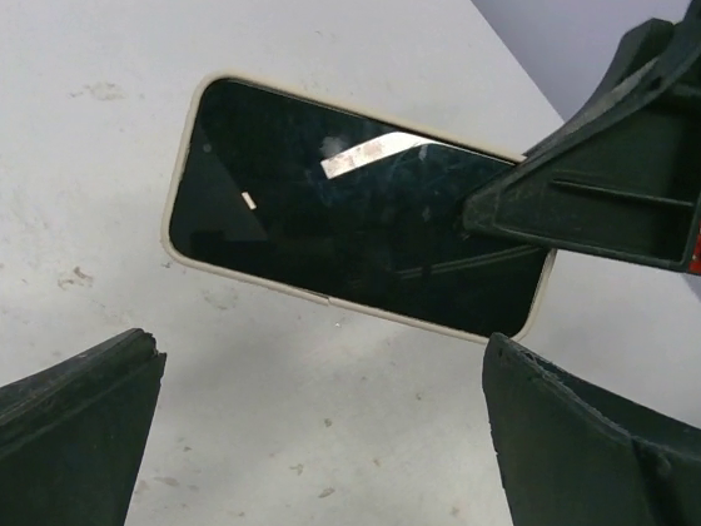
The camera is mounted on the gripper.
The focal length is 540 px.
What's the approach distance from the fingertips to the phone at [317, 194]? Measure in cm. 7
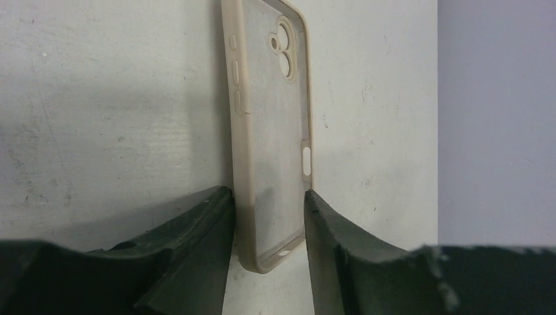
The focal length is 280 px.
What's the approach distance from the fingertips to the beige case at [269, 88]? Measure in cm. 5
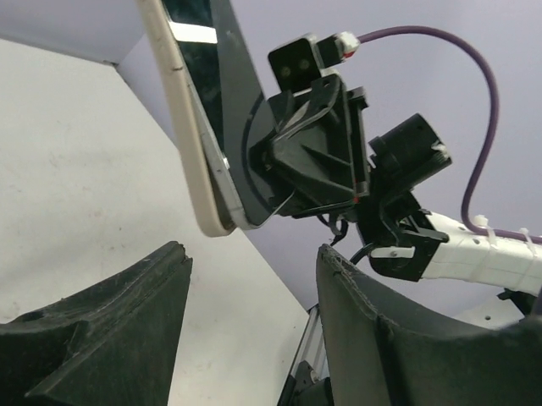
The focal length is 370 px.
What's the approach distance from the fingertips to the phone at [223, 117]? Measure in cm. 6
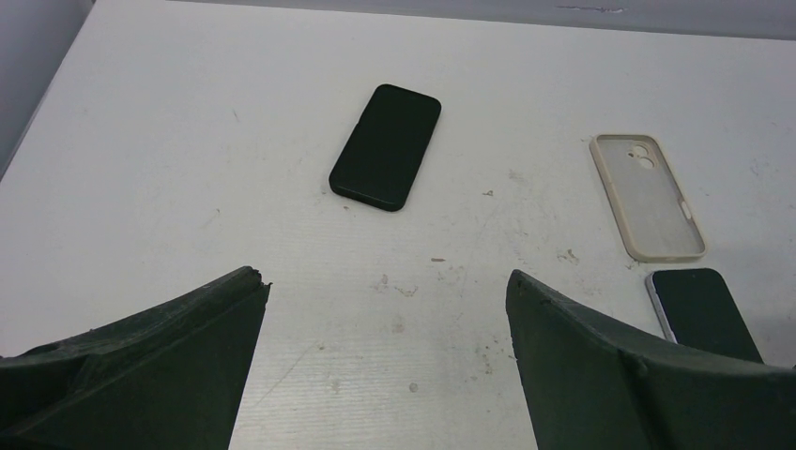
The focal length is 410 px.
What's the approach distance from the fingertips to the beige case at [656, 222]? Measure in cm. 18
